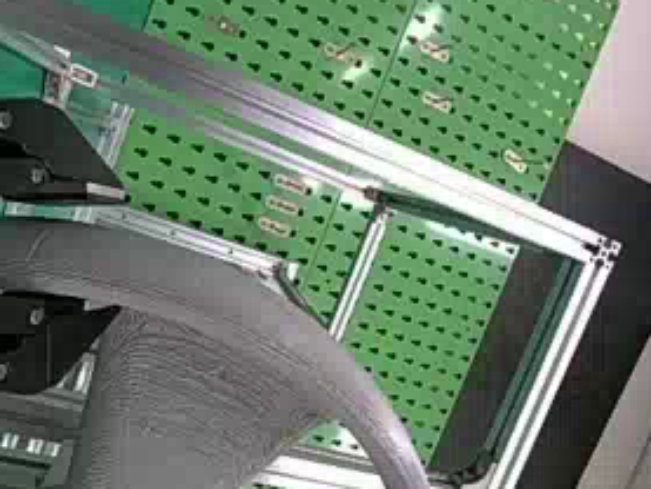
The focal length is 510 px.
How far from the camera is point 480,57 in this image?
1181 millimetres

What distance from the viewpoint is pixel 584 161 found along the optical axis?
1.388 m

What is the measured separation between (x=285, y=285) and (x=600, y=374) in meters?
1.111

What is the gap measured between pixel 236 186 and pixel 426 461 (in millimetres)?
876

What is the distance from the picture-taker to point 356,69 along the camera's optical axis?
1111mm

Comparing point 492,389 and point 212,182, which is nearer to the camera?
point 212,182

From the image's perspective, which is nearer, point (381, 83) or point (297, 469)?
point (297, 469)

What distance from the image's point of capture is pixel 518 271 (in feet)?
4.405

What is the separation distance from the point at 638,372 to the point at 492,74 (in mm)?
1093

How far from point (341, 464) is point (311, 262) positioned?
0.820 metres

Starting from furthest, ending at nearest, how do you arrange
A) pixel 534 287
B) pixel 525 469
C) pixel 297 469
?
1. pixel 525 469
2. pixel 534 287
3. pixel 297 469

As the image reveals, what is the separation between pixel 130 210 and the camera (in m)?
1.014

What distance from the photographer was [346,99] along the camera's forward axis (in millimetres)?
1117

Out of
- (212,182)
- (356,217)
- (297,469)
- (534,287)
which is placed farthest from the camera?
(534,287)

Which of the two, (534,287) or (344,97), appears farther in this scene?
(534,287)

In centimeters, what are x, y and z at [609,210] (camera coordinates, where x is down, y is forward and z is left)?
(-9.7, 144.0, -81.1)

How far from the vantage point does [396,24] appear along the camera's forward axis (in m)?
1.116

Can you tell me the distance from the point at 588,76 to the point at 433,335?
756mm

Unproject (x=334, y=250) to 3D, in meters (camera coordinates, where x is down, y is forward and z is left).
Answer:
(0.014, 1.172, -0.021)

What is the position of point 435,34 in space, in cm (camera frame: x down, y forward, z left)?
(-47.6, 114.2, -25.0)

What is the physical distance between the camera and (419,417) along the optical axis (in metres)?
1.311

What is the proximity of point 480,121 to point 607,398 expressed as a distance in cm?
99.9

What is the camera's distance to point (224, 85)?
9.93 inches
